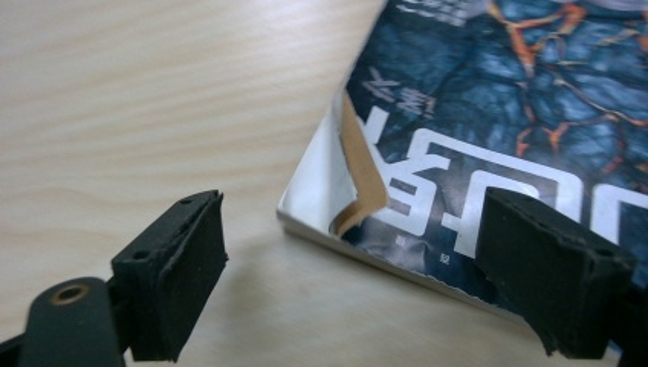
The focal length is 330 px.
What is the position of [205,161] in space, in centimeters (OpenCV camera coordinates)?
(-4.7, -0.9, 13.1)

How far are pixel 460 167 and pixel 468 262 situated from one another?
0.03 metres

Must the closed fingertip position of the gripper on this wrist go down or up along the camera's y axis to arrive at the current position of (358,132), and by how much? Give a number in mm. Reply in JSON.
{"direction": "up", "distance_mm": 24}

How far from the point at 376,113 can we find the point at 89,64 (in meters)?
0.14

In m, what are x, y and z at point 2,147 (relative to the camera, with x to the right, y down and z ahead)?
(-0.133, -0.015, 0.136)

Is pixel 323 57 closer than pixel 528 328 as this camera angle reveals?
No

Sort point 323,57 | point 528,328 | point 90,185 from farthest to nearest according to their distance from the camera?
point 323,57
point 90,185
point 528,328

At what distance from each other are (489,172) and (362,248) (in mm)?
45

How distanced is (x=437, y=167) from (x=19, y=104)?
0.18m

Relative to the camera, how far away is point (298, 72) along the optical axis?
14.9 centimetres

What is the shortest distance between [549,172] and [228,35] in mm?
147

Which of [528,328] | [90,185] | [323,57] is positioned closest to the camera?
[528,328]

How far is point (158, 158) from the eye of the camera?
0.13 m

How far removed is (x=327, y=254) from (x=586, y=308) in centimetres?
7.0

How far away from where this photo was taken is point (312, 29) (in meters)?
0.16

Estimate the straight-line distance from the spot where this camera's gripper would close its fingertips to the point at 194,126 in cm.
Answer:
7.5

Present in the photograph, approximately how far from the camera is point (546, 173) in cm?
10.0

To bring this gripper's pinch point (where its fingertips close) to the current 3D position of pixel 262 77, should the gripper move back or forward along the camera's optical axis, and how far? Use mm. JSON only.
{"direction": "forward", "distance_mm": 35}

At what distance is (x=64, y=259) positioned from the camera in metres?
0.12

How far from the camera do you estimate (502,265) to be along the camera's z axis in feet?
0.26

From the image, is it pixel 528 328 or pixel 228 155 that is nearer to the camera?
pixel 528 328

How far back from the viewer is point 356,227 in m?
0.11

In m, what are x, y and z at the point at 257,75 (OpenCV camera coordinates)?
(-0.030, -0.049, 0.149)

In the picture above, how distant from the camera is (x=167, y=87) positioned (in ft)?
0.48

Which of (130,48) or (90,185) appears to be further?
(130,48)

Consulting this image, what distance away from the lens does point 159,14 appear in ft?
0.55

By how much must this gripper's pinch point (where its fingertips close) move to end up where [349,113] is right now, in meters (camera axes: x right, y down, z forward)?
(-0.001, -0.032, 0.003)
